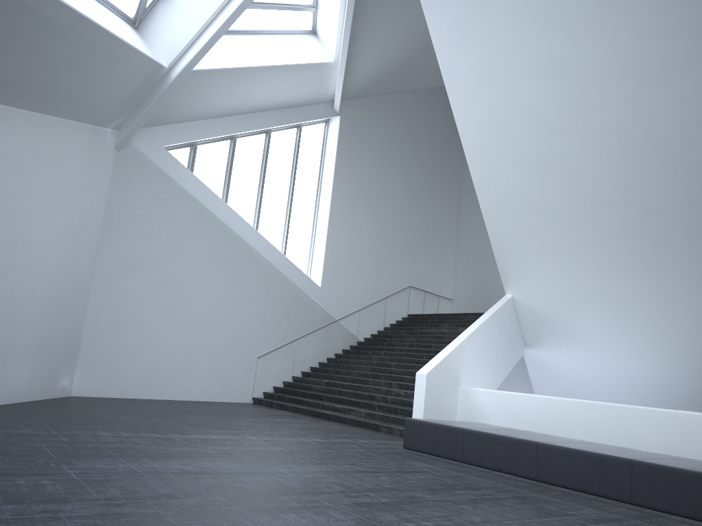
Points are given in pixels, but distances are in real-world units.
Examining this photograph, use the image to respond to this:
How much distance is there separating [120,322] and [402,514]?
1055 cm

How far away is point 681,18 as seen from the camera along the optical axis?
28.0 ft

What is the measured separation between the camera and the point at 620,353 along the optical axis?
15.0 meters

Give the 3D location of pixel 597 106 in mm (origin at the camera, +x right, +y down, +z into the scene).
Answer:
(4282, -2722, 10564)

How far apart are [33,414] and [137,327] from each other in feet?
17.0

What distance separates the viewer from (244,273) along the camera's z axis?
55.6 feet

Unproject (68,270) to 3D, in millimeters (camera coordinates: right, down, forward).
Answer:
(-5620, 143, 12111)

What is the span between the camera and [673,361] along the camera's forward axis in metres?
13.7

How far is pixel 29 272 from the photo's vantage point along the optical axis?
1043 centimetres

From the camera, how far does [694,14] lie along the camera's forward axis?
8.35 m

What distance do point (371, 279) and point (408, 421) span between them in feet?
42.4

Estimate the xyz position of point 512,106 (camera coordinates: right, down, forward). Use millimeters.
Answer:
(3203, -3107, 12060)

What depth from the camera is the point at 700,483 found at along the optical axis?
5585 mm

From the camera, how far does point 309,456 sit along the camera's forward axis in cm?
792

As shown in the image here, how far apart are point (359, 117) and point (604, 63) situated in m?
12.2

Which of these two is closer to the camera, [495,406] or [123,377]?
[495,406]

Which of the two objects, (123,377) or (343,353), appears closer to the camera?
(123,377)

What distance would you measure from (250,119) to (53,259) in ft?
25.2

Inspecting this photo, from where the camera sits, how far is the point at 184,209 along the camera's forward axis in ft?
50.6

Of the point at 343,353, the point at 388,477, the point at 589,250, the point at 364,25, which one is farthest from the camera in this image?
the point at 343,353

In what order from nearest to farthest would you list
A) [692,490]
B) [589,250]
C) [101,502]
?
1. [101,502]
2. [692,490]
3. [589,250]

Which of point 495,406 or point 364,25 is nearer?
point 495,406

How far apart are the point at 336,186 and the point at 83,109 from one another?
32.1 feet
